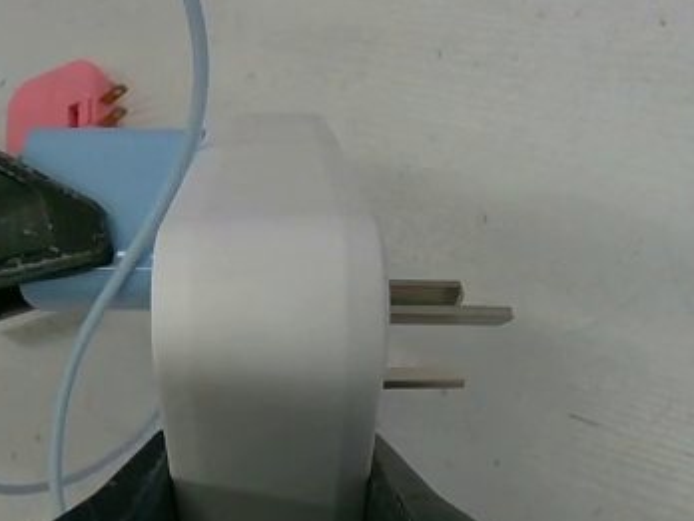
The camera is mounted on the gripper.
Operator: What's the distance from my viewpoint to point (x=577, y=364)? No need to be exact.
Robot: Estimated at 27 centimetres.
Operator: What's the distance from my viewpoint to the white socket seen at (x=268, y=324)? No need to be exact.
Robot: Estimated at 10 centimetres.
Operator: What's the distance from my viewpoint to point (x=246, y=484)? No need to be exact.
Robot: Estimated at 11 centimetres.
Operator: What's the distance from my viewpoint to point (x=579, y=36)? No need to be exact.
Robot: Estimated at 31 centimetres.
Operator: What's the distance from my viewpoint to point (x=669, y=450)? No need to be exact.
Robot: Estimated at 25 centimetres.
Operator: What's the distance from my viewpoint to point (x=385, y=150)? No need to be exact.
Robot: Estimated at 32 centimetres.
